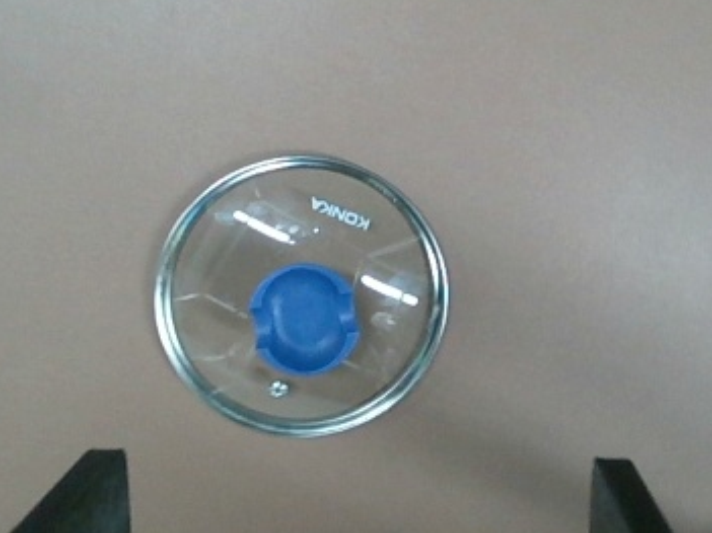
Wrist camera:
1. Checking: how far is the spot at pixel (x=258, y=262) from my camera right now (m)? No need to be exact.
0.47 m
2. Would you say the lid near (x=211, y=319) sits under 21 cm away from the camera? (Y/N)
N
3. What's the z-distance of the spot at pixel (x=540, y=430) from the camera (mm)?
512 mm
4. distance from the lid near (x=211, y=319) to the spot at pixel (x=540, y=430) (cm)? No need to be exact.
22 cm
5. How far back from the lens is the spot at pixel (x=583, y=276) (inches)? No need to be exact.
19 in
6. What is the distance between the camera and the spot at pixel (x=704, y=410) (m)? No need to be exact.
0.52 m
